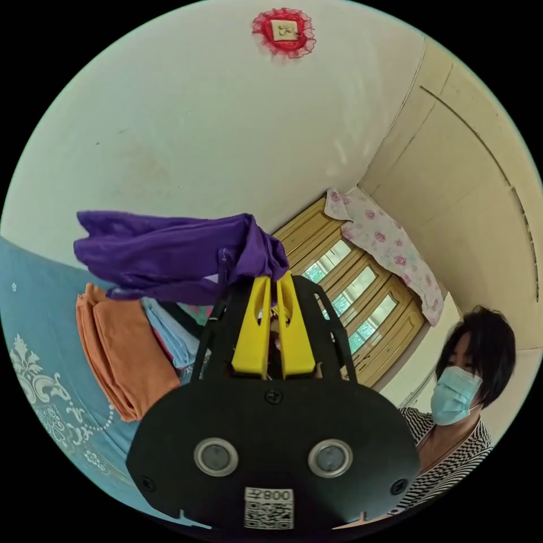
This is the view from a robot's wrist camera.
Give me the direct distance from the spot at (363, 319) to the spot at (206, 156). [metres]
1.67 m

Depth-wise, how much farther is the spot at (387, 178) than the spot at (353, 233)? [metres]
0.26 m

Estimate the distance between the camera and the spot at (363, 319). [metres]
1.33 m

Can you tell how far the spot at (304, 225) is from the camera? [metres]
1.51 m

